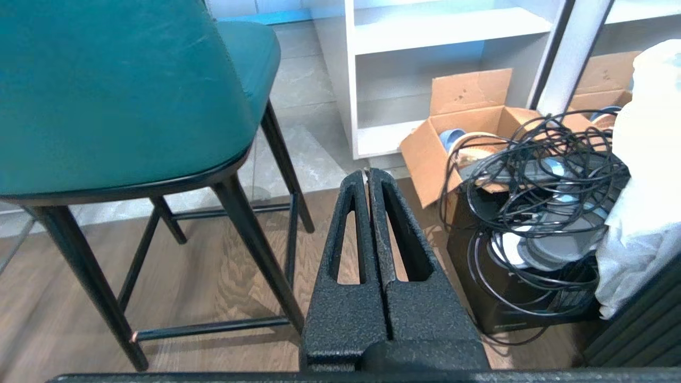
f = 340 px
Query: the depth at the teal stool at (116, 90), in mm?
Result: 310
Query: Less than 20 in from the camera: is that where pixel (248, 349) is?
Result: no
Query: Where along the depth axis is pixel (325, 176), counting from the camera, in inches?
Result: 47.6
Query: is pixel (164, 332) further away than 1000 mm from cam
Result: no
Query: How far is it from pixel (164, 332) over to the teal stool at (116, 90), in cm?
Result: 57.7
